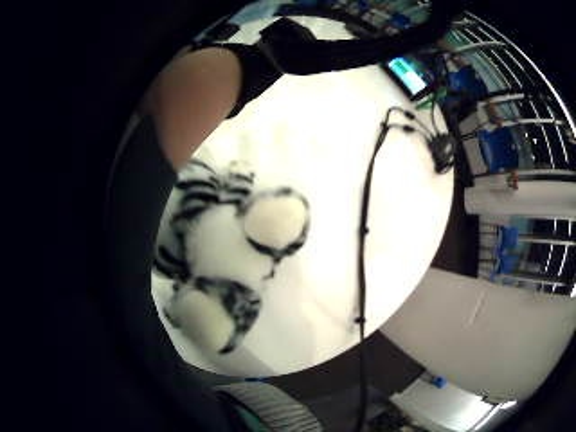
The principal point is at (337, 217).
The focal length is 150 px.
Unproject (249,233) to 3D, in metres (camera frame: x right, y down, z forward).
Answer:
(-0.090, 0.016, 0.133)

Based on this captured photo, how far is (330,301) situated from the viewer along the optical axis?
0.158 meters

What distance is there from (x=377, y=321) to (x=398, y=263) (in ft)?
0.309

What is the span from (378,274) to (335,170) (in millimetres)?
148

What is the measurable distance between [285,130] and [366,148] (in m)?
0.111

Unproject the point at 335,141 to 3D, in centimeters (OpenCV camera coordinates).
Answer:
(-0.3, -9.8, 17.3)

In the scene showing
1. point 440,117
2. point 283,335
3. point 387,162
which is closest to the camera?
point 283,335

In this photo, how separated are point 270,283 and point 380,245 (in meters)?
0.143

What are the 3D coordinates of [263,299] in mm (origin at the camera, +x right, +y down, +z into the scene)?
(-81, 90, 132)

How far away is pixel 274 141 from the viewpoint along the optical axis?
0.468 feet

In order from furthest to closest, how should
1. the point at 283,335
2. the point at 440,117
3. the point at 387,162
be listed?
the point at 440,117
the point at 387,162
the point at 283,335

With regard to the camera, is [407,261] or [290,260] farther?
[407,261]

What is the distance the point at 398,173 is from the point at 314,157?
0.441 feet

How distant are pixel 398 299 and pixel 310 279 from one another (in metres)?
0.145

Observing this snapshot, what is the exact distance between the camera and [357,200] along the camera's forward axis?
18.1 centimetres

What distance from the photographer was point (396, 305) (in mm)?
193

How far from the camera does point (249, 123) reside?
0.129m

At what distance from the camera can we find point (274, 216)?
0.143 metres

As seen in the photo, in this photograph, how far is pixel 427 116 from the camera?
0.279m

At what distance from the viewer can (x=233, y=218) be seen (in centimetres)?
12.6

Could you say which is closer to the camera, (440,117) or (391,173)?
(391,173)

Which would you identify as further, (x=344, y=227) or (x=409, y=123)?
(x=409, y=123)

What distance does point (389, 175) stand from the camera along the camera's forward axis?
206 mm
